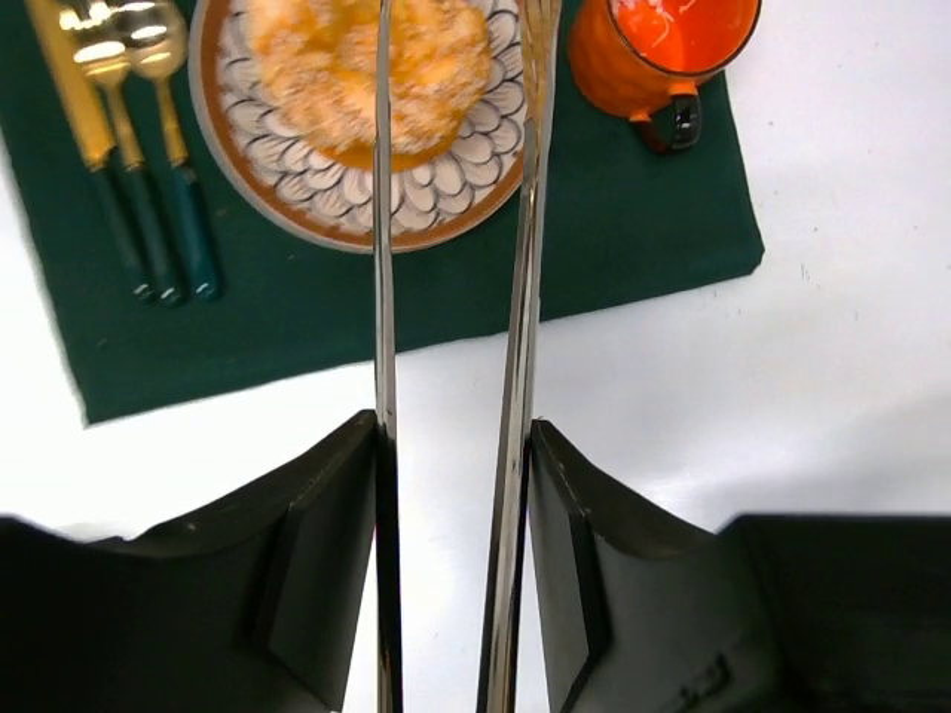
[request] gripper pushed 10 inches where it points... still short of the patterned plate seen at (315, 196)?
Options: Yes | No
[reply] No
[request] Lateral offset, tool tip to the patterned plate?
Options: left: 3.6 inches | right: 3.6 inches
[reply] left: 3.6 inches
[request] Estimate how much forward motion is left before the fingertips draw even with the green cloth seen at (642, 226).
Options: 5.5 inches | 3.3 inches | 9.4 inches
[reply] 9.4 inches
